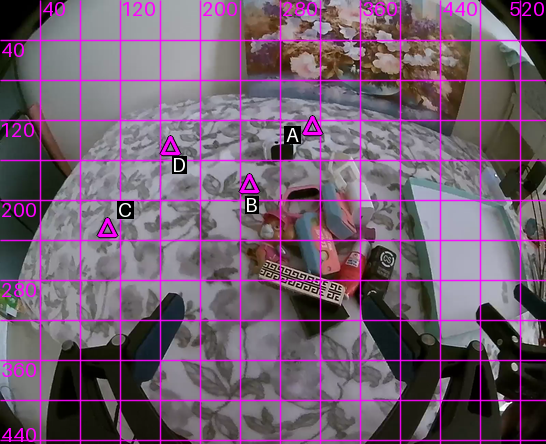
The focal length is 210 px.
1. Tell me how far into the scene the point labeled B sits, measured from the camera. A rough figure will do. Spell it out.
thirty centimetres
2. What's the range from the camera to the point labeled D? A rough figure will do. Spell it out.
thirty-seven centimetres
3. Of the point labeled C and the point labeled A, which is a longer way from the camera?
the point labeled A
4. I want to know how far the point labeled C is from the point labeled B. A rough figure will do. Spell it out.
twenty-five centimetres
